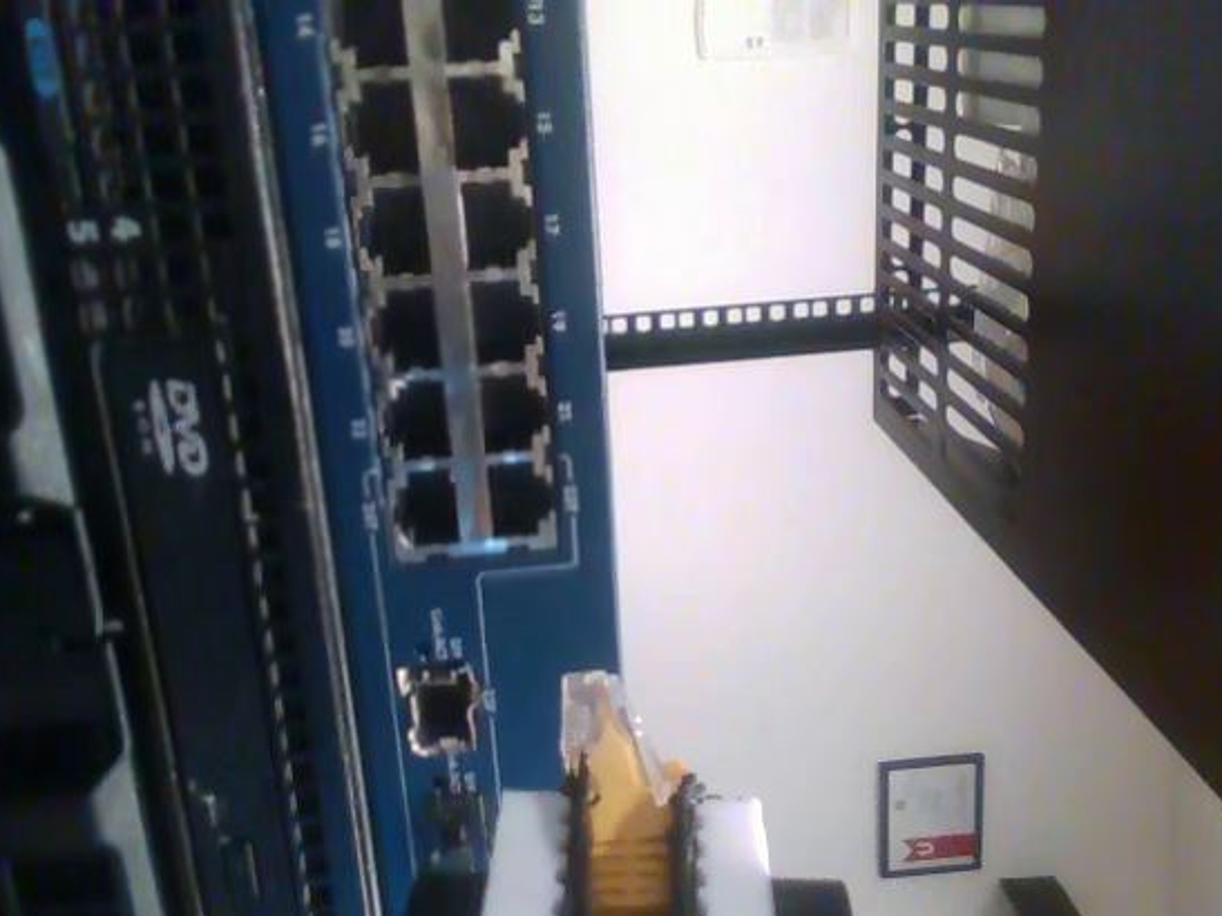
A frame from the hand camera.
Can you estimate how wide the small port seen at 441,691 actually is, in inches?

0.4

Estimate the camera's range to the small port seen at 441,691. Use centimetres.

22.3

